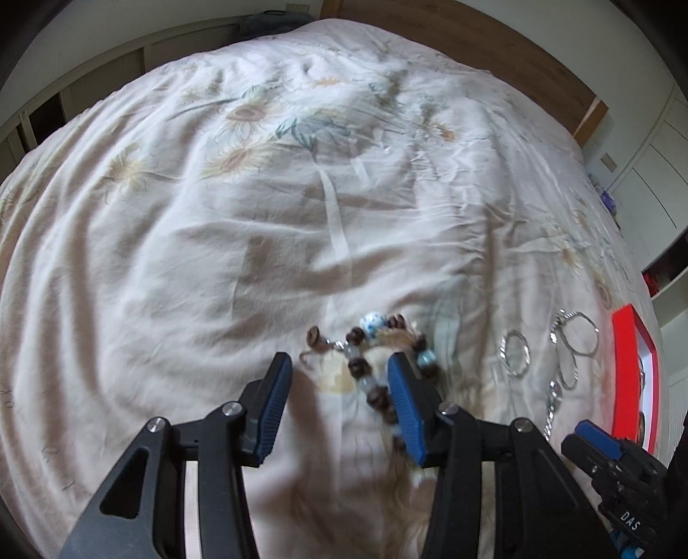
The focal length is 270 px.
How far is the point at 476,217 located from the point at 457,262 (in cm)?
6.3

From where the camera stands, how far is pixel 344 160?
0.21 m

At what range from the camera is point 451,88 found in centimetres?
56.2

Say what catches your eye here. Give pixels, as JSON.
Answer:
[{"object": "brown-and-blue beaded bracelet", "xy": [374, 366]}]

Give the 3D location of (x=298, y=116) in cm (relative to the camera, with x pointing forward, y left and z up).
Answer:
(21.7, 4.1, 17.0)

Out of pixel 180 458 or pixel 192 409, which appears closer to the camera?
pixel 180 458

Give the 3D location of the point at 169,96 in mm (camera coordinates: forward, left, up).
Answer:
(249, 254, 288)

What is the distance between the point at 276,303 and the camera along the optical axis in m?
0.14

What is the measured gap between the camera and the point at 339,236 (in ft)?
0.54

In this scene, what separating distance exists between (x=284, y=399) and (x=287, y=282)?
2.55 inches

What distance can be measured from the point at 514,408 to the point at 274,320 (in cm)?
17.9

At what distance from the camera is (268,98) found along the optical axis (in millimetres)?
274

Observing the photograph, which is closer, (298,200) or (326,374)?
(326,374)

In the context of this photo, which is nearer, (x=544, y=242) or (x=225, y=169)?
(x=225, y=169)

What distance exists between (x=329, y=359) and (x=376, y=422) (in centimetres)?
4.0

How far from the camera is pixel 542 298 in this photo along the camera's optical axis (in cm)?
20.2

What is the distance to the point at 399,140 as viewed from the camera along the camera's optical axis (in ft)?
0.86

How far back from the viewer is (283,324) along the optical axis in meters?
0.13
